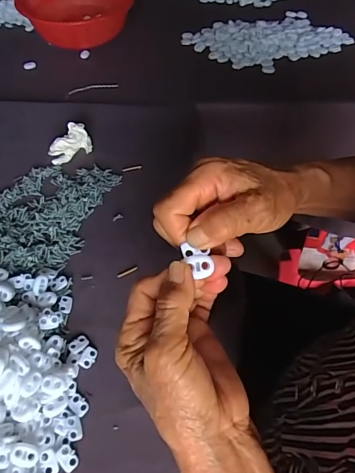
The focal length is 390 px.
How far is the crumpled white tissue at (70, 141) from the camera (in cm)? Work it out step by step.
Edge pixels: (48, 154), (89, 136)
Real size: about 6.3 cm
Apparent size = sqrt((89 - 48)^2 + (154 - 136)^2) = 45 px
Distance = focal length * real size / apparent size = 390 * 6.3 / 45 = 54.6 cm
